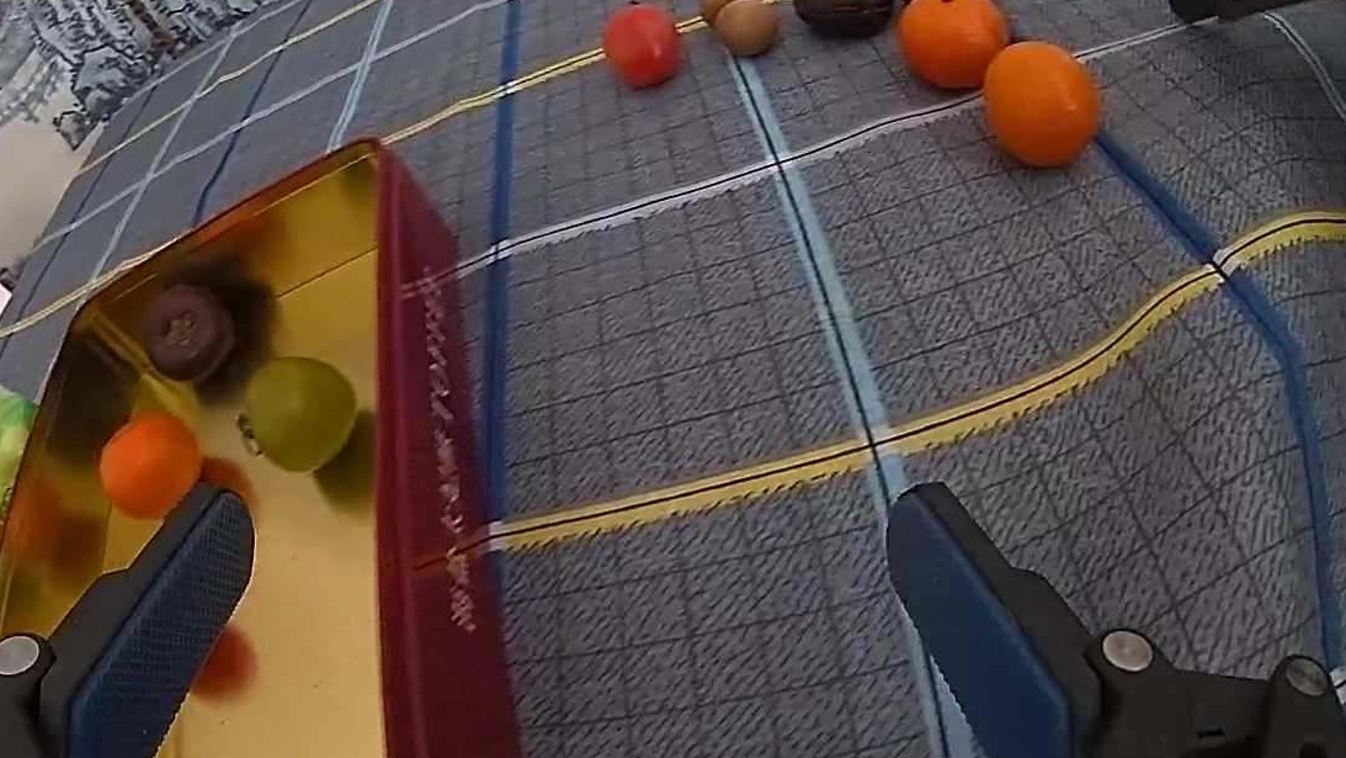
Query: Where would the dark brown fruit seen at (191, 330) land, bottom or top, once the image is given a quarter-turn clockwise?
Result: top
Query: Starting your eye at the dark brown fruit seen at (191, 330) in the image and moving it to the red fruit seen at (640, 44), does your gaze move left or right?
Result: right
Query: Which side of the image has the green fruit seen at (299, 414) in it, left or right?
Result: left
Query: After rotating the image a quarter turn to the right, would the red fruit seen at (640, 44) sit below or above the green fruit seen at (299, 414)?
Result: below
